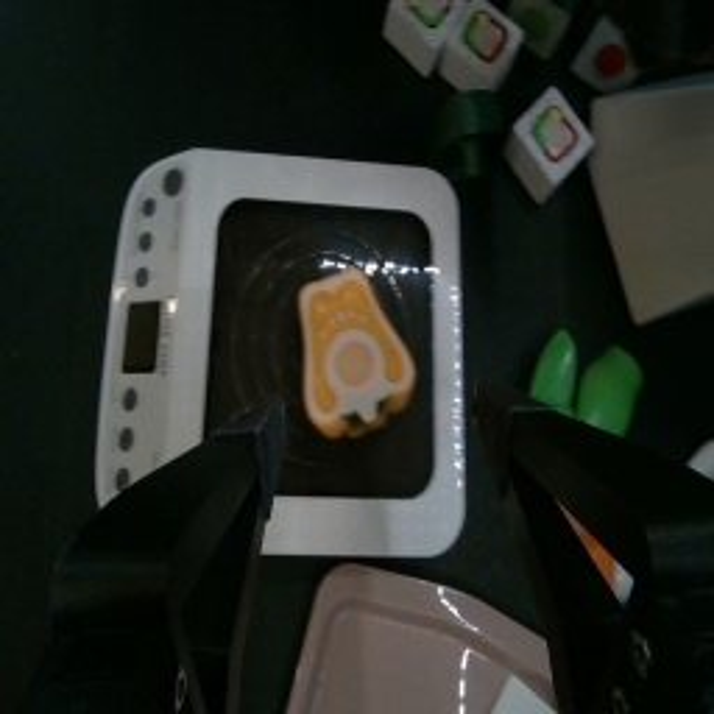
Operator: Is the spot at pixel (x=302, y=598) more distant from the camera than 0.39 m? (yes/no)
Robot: no
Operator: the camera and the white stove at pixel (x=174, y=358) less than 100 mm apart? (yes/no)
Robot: no
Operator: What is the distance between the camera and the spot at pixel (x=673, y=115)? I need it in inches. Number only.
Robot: 10.0
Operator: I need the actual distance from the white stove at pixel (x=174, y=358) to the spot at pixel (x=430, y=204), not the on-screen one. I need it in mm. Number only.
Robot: 152
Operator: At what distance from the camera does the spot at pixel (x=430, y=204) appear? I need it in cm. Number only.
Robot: 25.1
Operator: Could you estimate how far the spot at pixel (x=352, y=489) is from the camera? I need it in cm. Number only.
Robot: 22.0
